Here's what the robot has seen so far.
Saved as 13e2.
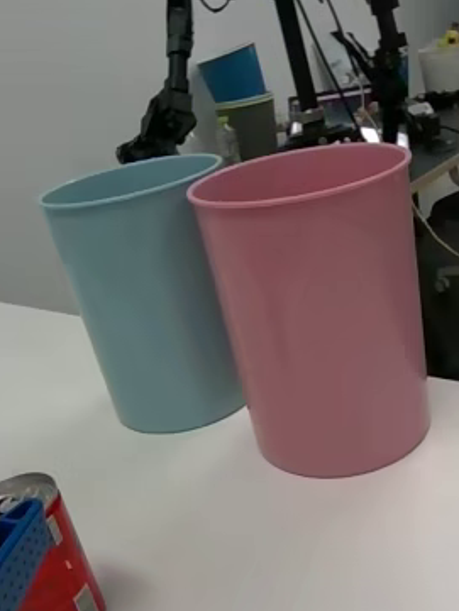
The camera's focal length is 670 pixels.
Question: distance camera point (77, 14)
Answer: 1892 mm

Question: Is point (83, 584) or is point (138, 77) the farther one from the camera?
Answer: Point (138, 77)

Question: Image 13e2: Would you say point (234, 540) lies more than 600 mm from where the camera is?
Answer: No

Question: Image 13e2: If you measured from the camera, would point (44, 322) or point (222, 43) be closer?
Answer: Point (44, 322)

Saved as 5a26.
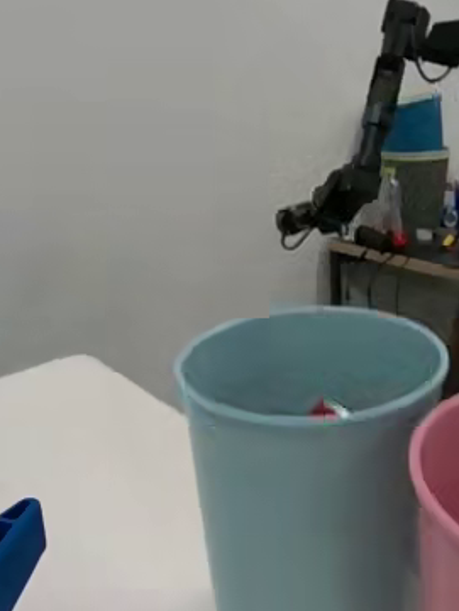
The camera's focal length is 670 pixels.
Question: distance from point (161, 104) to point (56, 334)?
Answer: 591 mm

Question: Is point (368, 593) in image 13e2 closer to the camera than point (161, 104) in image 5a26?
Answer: Yes

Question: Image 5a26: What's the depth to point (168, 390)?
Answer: 1774 mm

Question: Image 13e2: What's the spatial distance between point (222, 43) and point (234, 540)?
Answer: 2126 mm

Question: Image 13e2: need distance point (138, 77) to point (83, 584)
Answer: 1879 mm

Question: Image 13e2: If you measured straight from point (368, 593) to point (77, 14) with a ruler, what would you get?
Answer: 1859 mm

